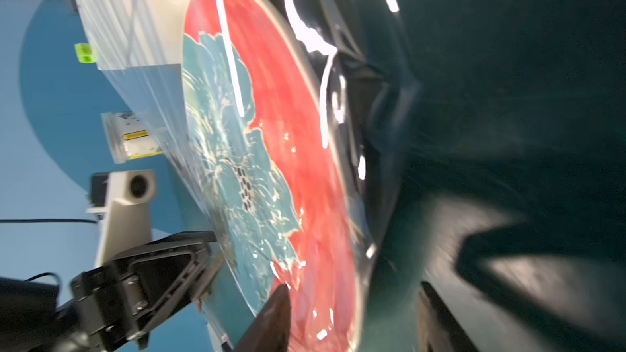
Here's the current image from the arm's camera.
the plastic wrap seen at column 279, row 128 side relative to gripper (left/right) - Left.
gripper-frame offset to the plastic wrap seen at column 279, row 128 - Left 3.3 cm, up 4.1 cm, forward 6.1 cm.
